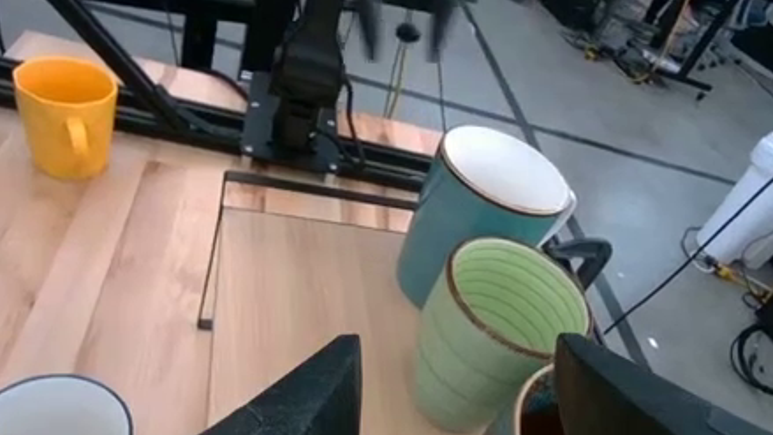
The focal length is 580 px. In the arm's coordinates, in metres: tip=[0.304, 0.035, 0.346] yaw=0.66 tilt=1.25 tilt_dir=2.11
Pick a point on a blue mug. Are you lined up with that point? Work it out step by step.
Blue mug: pixel (495, 192)
Going straight down, the gripper lands: below the image
Error right in the image ≈ 0.074 m
Error up in the image ≈ 0.224 m
Image right, in the arm's axes = (cos(yaw), sin(yaw)) = (cos(0.66), sin(0.66)) = (0.790, 0.613)
Image up, in the arm's axes = (-sin(yaw), cos(yaw)) = (-0.613, 0.790)
Move = error right × image right + error up × image up = 0.074 × (0.790, 0.613) + 0.224 × (-0.613, 0.790) = (-0.079, 0.222) m
New position = tip + move = (0.304, 0.035) + (-0.079, 0.222) = (0.225, 0.257) m
Length of the move = √((-0.079)² + 0.222²) = 0.236 m
Lined up (within 0.02 m)? 0.236 ≥ 0.02, so no
